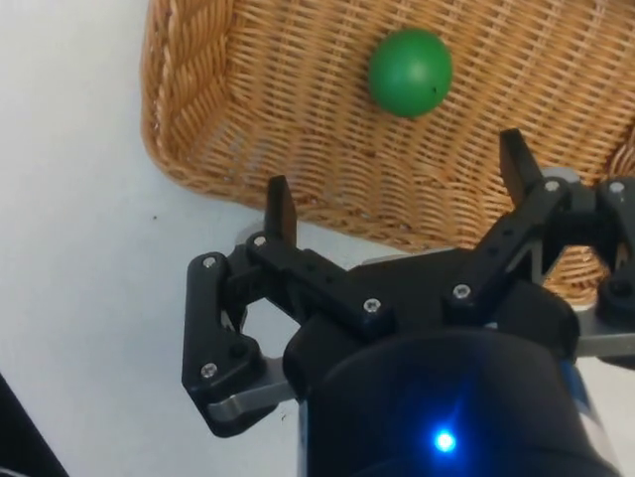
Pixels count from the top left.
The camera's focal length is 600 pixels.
Can I get the width of the ball (inches)?
Answer:
1.6
How much distance separates the camera from the ball (inches)?
Answer:
11.6
